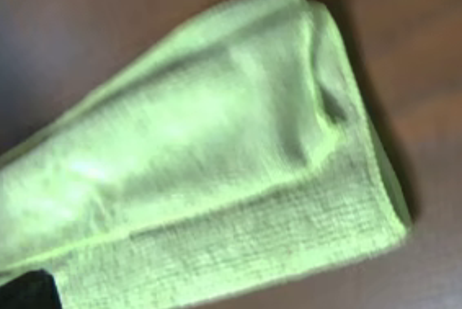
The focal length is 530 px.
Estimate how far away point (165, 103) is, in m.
0.238
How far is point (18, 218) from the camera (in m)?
0.284
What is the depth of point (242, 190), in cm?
22.4
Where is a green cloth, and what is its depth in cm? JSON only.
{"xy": [203, 187], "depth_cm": 23.3}
